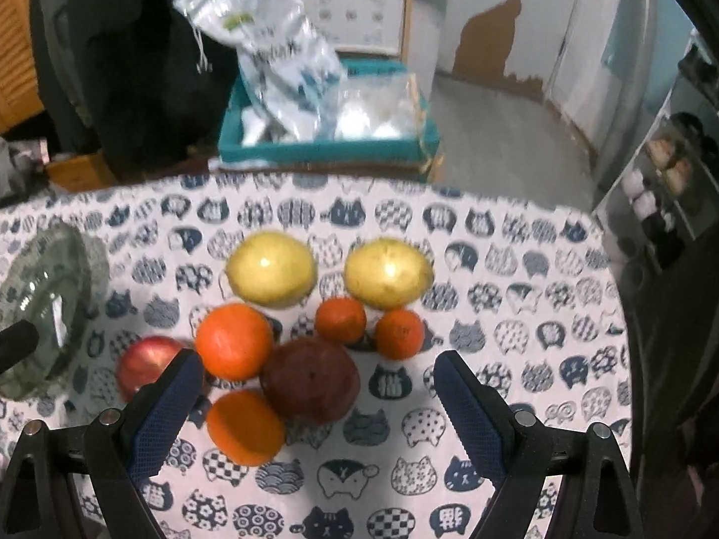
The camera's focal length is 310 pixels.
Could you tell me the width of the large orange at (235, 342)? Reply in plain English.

Best guess: 60 millimetres.

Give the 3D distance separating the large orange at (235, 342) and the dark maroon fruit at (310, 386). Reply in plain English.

roughly 67 millimetres

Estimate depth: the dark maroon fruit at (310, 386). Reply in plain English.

About 210 millimetres from the camera.

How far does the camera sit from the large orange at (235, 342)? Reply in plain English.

Its depth is about 227 millimetres.

